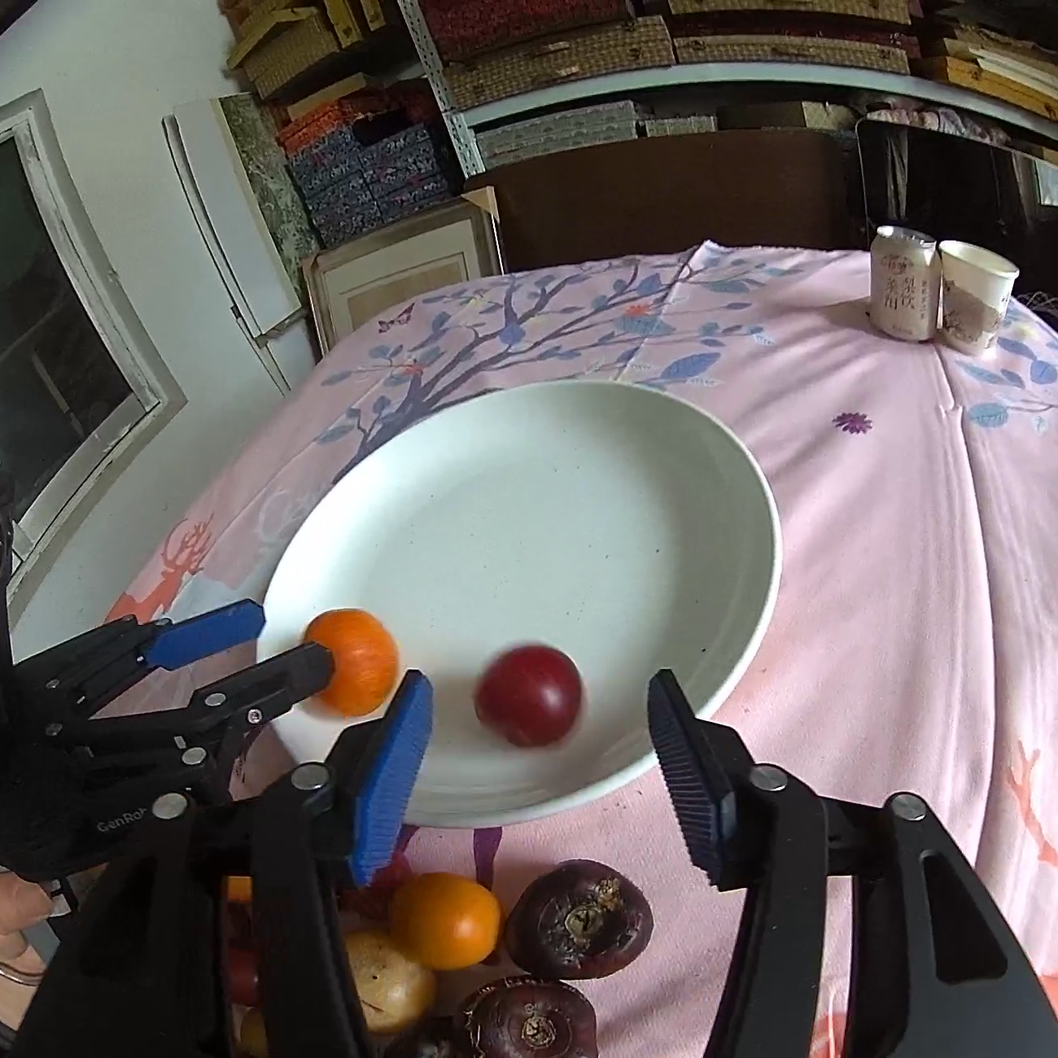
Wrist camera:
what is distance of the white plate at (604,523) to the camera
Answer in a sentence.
Looking through the camera, the white plate at (604,523) is about 25.3 cm away.
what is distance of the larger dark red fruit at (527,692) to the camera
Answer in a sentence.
Looking through the camera, the larger dark red fruit at (527,692) is about 16.9 cm away.
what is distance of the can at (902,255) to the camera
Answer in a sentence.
Looking through the camera, the can at (902,255) is about 26.4 cm away.
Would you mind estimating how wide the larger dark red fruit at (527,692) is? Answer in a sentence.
Side to side, the width of the larger dark red fruit at (527,692) is about 3.7 cm.
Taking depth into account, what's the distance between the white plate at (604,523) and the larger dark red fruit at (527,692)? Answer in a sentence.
The actual distance between the white plate at (604,523) and the larger dark red fruit at (527,692) is close to 11.1 cm.
